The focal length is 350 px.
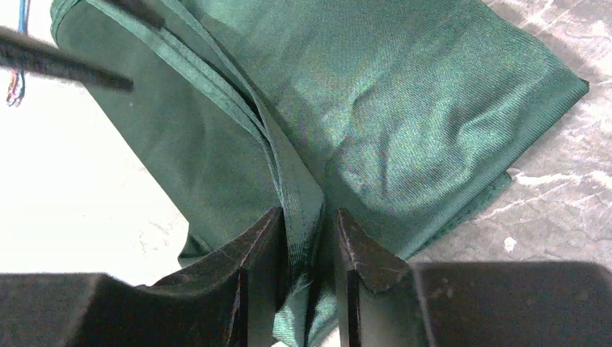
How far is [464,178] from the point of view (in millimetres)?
125

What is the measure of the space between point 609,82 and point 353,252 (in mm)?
100

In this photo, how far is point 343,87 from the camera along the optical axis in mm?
152

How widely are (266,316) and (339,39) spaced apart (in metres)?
0.12

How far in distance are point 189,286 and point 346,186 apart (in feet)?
0.30

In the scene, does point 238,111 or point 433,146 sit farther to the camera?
point 238,111

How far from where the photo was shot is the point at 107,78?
0.12 meters

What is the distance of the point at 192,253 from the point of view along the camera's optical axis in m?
0.20

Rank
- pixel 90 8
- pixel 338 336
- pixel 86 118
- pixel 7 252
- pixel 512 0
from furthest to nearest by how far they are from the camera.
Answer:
pixel 7 252, pixel 86 118, pixel 90 8, pixel 338 336, pixel 512 0

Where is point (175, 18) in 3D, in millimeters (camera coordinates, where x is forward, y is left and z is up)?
(197, 73, 86)

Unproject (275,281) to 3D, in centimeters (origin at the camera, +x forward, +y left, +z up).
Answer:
(12.6, 1.1, -3.8)

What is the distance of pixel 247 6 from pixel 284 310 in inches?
5.84

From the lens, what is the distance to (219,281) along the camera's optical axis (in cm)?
7.4

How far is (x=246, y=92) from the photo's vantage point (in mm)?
174

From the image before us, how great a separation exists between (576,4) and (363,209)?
0.10 meters

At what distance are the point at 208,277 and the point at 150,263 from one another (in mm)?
166

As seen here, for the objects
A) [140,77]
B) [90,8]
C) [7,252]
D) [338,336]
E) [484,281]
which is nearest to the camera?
[484,281]

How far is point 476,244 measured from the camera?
127mm

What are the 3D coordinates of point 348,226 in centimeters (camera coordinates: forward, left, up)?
(11.5, -1.4, -1.8)

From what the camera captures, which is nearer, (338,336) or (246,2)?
(338,336)

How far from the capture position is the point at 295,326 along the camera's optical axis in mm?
150

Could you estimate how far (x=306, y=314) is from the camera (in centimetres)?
15.3

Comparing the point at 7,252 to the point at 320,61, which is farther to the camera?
the point at 7,252
